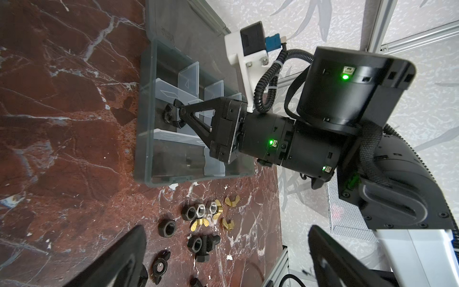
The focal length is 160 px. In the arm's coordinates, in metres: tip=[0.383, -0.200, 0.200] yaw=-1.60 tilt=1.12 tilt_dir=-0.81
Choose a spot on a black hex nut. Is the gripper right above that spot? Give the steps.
Black hex nut: at (195, 241)
Where the gripper would land: (100, 209)
Error right in the image ≈ 0.151 m
Error up in the image ≈ -0.070 m
Image right, in the arm's axes = (cos(yaw), sin(yaw)) = (cos(-1.60), sin(-1.60)) = (-0.029, -1.000)
Image up, in the arm's axes = (-sin(yaw), cos(yaw)) = (1.000, -0.029)
Move = error right × image right + error up × image up = 0.151 × (-0.029, -1.000) + (-0.070) × (1.000, -0.029) = (-0.074, -0.149) m
Target = tip + move = (0.383, -0.200) + (-0.074, -0.149) = (0.309, -0.349) m
Distance to move = √((-0.074)² + (-0.149)²) = 0.166 m
Lined up (within 0.02 m)? 0.166 ≥ 0.02, so no
